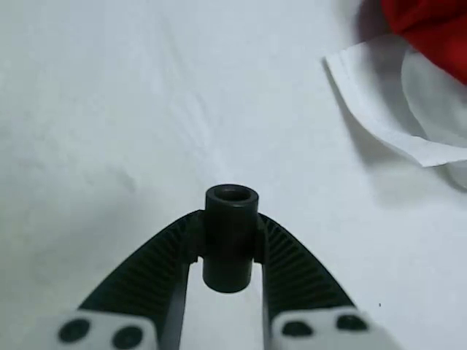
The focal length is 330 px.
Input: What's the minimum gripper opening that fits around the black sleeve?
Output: Somewhere near 0.9 inches.
